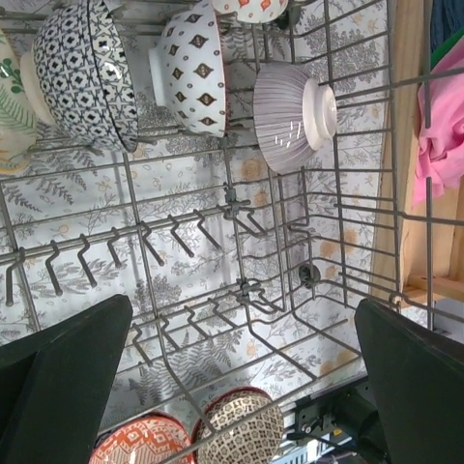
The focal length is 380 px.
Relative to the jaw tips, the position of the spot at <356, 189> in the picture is higher.
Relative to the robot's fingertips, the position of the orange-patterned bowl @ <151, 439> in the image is lower.
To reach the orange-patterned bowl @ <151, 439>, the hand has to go left.
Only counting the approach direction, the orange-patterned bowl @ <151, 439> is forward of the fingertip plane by 0.5 inches.
